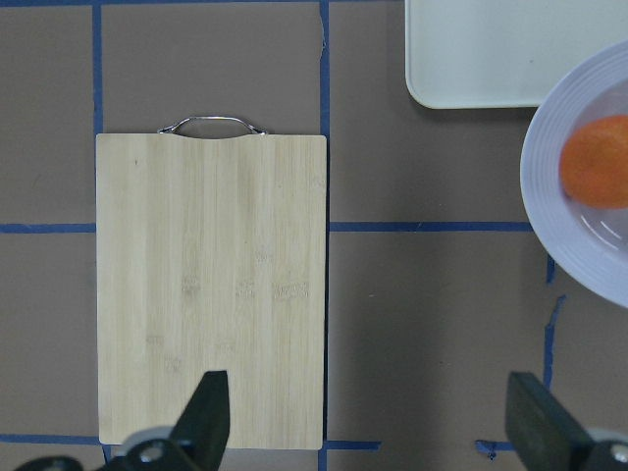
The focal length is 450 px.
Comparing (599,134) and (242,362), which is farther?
(242,362)

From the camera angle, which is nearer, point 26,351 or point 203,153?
point 203,153

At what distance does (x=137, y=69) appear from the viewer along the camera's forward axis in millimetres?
483

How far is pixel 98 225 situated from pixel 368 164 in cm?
29.3

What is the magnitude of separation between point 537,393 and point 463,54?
42.0 cm

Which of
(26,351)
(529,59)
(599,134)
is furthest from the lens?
(26,351)

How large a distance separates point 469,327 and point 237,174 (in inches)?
11.52

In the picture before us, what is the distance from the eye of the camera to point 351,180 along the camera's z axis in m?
0.482

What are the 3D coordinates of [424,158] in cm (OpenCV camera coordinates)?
(11.3, -8.3, 47.8)

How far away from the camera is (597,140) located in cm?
33.3

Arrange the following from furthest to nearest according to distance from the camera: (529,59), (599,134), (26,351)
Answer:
1. (26,351)
2. (529,59)
3. (599,134)

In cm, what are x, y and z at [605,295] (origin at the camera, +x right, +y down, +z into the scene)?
(22.7, 4.6, 35.5)

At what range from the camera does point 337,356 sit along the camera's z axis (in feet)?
1.616

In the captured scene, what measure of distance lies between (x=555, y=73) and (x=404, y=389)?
365 mm

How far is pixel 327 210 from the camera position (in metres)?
0.484

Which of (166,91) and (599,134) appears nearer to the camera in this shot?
(599,134)

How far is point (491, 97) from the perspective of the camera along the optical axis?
0.469m

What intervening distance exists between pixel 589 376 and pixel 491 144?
0.266 metres

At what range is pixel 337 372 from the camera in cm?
49.3

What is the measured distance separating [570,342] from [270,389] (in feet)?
1.054

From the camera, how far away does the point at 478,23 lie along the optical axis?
1.528 feet

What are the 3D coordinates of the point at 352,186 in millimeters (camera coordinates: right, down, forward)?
(38, -54, 482)

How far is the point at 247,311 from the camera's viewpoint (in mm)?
483
